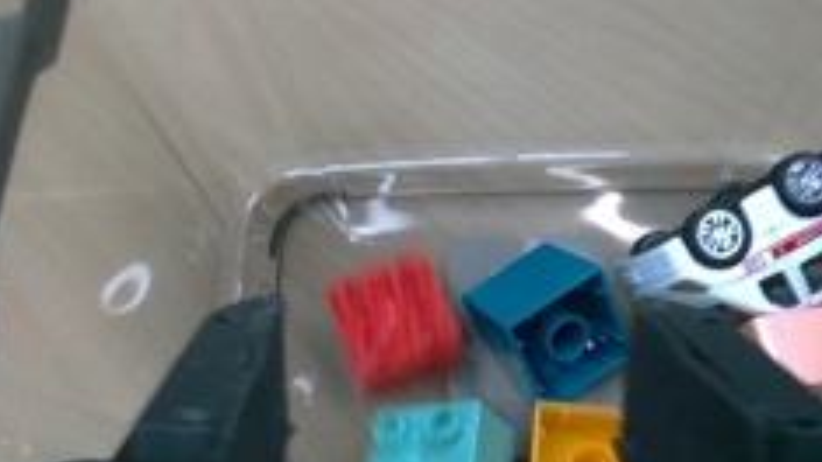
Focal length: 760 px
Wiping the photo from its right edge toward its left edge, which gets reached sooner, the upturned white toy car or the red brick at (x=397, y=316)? the upturned white toy car
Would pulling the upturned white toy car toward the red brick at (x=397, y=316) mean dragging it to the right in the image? no
